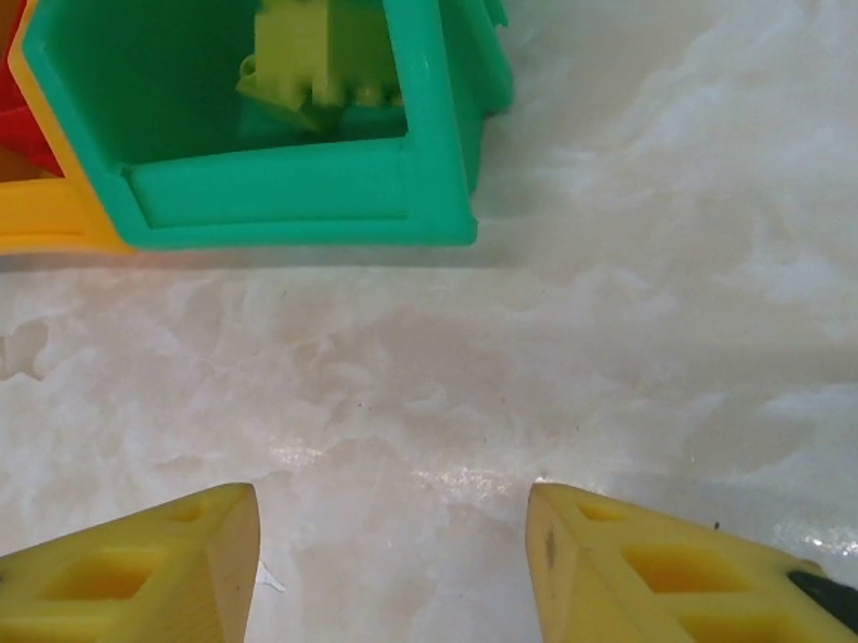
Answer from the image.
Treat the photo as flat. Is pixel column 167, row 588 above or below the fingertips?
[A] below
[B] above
A
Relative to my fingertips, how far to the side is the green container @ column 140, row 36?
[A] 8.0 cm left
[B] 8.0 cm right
A
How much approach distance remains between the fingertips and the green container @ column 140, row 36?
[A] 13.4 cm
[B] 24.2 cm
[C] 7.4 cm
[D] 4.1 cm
A
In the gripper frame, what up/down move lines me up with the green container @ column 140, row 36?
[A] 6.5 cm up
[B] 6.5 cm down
A
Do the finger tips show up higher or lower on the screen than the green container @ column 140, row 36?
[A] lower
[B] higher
A
